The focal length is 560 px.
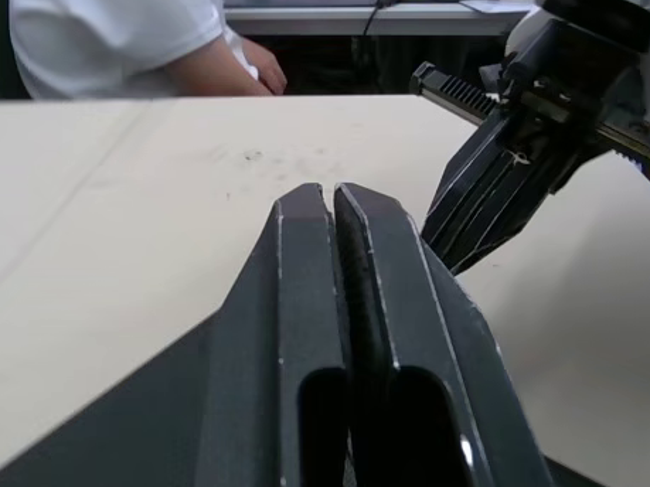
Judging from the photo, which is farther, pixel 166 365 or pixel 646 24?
pixel 646 24

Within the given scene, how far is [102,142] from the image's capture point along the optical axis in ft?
1.875

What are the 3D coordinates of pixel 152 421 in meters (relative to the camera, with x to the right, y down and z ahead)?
(-0.057, 0.058, 0.179)

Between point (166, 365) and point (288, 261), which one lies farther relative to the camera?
point (166, 365)

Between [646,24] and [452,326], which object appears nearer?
[452,326]

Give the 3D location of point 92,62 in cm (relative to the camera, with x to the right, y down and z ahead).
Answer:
(-34.3, -26.7, 79.4)

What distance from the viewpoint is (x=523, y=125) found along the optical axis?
0.672ft

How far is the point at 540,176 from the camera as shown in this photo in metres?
0.202

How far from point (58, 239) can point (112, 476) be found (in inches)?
10.56

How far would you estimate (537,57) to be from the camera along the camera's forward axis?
0.191 metres

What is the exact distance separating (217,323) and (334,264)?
0.053 ft

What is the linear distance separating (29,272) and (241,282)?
33.8cm

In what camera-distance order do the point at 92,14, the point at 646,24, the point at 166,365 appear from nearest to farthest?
1. the point at 166,365
2. the point at 646,24
3. the point at 92,14

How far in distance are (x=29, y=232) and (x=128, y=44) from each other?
46.8 centimetres

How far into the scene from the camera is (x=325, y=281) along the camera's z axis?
6.7cm

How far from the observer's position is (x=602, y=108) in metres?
0.189

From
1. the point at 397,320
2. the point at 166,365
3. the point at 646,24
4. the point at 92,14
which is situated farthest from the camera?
the point at 92,14

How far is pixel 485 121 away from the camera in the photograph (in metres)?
0.213

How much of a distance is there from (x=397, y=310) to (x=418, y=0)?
1053 mm

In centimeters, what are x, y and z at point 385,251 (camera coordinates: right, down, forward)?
(0.8, 0.1, 7.1)

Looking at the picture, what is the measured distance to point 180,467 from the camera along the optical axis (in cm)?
6.3

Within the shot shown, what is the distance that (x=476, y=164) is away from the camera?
0.658ft
